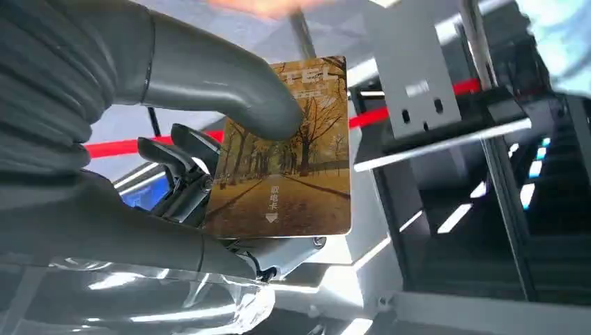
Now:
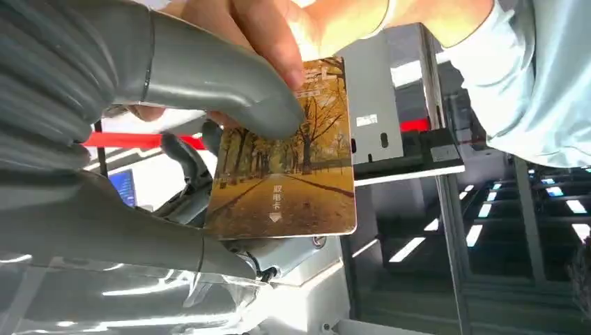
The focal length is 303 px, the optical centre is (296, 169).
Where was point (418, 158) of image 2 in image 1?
[477, 119]
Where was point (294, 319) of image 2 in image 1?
[349, 297]
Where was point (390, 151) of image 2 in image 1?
[446, 117]
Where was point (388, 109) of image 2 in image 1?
[439, 72]
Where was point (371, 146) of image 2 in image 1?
[425, 114]
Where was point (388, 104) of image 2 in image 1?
[438, 67]
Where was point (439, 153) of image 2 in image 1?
[498, 111]
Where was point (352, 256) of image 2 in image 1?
[399, 230]
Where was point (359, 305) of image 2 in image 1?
[412, 277]
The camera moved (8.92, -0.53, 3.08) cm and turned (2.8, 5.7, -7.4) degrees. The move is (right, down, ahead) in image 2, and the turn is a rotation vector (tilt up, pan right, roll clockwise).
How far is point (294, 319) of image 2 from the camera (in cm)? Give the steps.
Match in image 1: (349, 297)
Lens distortion: small
Corrected for the turn = (349, 297) rotated by (-2.8, -5.7, 7.4) degrees = (301, 317)
Disparity in x = 301 - 294 = 7 px, too small to triangulate
Depth by eye ≈ 319.7 cm
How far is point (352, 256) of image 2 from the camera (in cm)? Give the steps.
Match in image 1: (399, 230)
Lens distortion: small
Corrected for the turn = (399, 230) rotated by (-2.8, -5.7, 7.4) degrees = (358, 254)
Disparity in x = 358 - 352 = 6 px, too small to triangulate
Depth by eye ≈ 403.9 cm
